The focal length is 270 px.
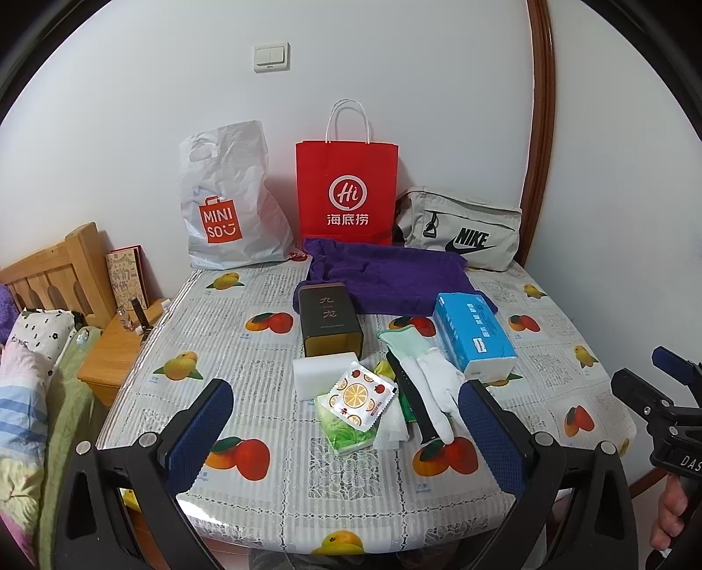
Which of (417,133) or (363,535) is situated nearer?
(363,535)

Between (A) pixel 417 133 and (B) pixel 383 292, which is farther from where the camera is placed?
(A) pixel 417 133

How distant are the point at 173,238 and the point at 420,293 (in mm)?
725

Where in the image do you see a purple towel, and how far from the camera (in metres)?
[386,279], 0.562 metres

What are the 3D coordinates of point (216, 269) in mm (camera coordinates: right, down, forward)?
(-308, -83, 587)

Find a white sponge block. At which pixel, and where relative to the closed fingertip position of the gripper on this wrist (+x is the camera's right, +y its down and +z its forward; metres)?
(320, 376), offset (-0.031, 0.052, 0.184)

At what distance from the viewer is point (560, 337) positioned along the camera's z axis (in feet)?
1.433

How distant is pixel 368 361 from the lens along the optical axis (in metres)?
0.395

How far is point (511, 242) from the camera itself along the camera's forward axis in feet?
2.017

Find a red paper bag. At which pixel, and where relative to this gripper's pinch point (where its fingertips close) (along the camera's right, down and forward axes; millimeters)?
[347, 194], offset (3, -286, 446)

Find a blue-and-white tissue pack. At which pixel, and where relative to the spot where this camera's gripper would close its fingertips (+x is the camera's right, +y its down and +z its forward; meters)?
[474,338], offset (0.183, 0.014, 0.223)

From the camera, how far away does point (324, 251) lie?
617 millimetres

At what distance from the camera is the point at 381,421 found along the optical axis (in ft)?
0.923

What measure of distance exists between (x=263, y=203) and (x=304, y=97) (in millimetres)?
315

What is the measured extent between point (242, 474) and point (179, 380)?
178 mm

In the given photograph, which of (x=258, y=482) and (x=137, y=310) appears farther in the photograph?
(x=137, y=310)

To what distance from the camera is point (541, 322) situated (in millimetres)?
478

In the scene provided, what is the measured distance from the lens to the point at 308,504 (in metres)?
0.224

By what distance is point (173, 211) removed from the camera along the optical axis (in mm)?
645

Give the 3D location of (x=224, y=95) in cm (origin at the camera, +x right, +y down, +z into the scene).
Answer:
(-31.4, -53.8, 48.3)

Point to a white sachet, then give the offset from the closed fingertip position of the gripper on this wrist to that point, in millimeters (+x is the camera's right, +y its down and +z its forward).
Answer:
(361,397), offset (17, 69, 159)

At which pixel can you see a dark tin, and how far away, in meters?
[329,322], 0.365 meters

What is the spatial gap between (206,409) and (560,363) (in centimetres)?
54.3
